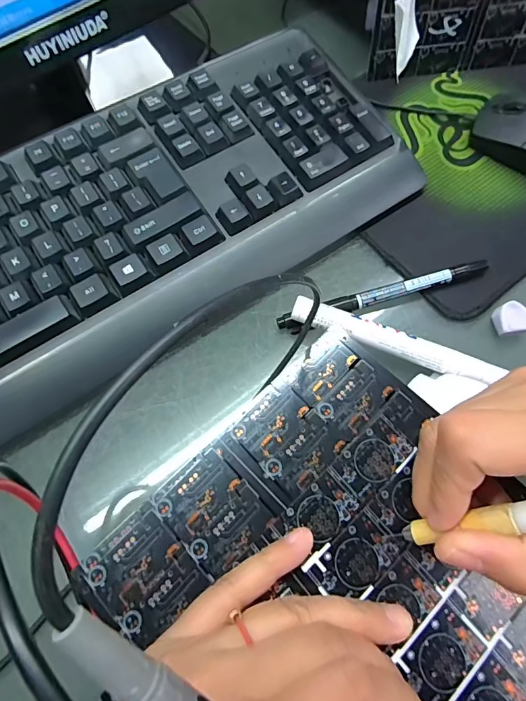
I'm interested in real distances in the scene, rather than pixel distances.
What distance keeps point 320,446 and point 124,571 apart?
10.2cm

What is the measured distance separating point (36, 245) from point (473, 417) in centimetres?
24.6

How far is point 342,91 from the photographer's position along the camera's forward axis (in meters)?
0.299

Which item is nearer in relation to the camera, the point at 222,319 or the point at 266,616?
the point at 266,616

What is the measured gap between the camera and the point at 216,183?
0.900 feet

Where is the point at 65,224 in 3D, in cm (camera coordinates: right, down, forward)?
(-11.7, -7.6, 25.6)

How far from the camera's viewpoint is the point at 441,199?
29.7 centimetres

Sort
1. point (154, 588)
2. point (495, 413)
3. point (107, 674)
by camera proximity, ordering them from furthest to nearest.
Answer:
point (154, 588) > point (495, 413) > point (107, 674)

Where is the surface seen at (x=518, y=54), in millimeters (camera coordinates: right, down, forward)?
(218, -253, 336)

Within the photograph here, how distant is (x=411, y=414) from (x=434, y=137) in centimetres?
23.3

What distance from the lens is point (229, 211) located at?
0.857ft

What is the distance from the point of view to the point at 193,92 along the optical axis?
28.3cm

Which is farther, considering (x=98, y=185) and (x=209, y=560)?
(x=98, y=185)

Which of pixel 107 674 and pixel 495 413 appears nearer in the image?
pixel 107 674

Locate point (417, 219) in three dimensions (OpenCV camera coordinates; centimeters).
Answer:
(11.1, -9.5, 29.4)

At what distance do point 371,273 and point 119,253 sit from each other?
6.33 inches

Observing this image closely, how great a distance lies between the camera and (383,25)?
30.3 cm

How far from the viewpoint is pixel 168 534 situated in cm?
19.9

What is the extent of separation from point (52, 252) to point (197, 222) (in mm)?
85

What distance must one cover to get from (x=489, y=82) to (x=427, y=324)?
238 mm

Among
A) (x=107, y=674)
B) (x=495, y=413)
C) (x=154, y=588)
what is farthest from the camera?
(x=154, y=588)

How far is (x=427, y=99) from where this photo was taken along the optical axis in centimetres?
33.0

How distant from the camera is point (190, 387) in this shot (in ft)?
0.852
